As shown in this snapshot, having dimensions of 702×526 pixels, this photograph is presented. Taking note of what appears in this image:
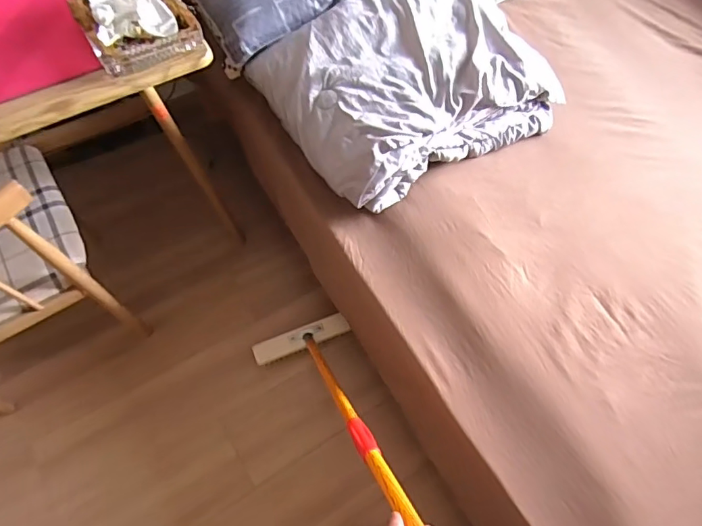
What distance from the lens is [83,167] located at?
1364 mm

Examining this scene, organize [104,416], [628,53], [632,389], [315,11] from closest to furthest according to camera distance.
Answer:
[632,389] → [315,11] → [628,53] → [104,416]

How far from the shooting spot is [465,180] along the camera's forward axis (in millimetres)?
1047

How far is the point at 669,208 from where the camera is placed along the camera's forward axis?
1044mm

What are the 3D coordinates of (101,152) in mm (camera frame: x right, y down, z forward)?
(-670, -300, 1354)

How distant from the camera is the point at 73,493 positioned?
4.041ft

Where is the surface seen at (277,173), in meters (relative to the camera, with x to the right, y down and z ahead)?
(-0.171, -0.212, 1.150)

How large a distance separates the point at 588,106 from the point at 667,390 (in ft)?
2.19

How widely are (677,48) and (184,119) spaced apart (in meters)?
1.48

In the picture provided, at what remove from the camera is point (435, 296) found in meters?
0.96

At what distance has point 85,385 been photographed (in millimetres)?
1334

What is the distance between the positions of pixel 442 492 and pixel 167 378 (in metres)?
0.80

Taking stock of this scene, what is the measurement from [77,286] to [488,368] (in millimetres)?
833

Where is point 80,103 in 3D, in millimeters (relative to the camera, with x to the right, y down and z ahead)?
(-452, -268, 842)

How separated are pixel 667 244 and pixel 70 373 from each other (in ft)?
4.94

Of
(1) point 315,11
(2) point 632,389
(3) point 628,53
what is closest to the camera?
(2) point 632,389

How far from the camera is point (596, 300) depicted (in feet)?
3.14

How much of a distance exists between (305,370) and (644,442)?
78.8 centimetres

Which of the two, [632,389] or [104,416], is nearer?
[632,389]

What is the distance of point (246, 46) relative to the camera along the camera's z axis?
1018 millimetres

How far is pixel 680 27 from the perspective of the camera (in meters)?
1.24

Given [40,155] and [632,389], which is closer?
[632,389]

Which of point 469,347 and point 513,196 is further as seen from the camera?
point 513,196
